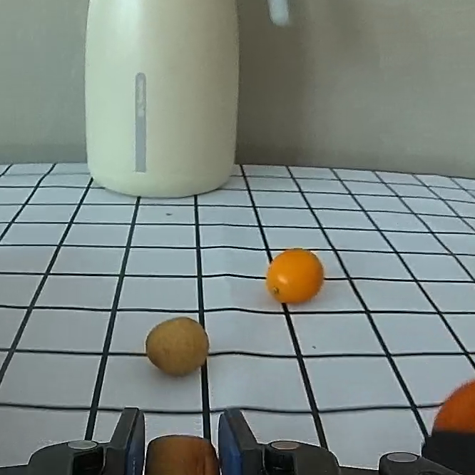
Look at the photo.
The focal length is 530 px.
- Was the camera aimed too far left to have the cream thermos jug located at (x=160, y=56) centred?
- No.
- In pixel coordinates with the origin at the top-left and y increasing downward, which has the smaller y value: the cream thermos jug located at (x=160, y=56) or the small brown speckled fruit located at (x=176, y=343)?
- The cream thermos jug.
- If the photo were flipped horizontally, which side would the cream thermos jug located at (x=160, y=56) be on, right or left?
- Right.
